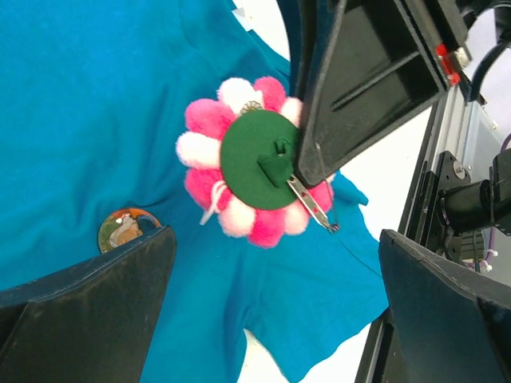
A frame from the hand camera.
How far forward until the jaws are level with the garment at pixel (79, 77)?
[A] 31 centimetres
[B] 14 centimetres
B
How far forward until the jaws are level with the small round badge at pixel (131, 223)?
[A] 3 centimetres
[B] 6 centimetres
B
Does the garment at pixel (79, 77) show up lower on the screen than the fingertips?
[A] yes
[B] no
B
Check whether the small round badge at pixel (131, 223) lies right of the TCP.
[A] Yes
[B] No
B
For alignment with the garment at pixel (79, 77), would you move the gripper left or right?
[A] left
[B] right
A
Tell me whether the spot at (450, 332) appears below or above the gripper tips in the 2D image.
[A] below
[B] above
A
